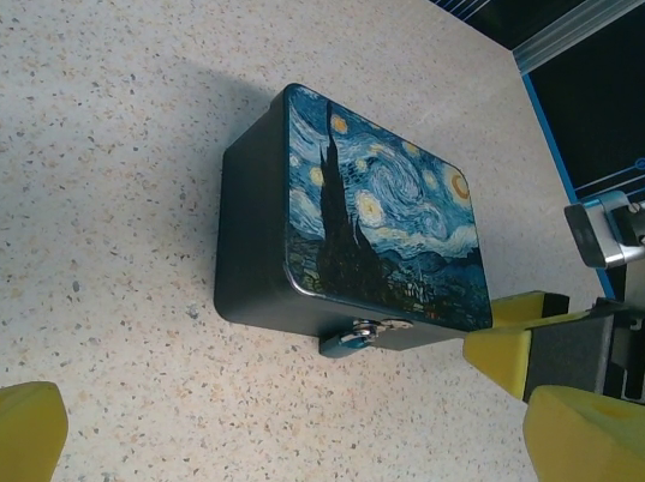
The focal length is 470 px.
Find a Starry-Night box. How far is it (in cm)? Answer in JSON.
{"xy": [347, 224], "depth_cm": 25.5}
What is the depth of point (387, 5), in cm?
55.8
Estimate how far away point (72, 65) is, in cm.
27.2
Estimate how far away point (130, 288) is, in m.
0.247
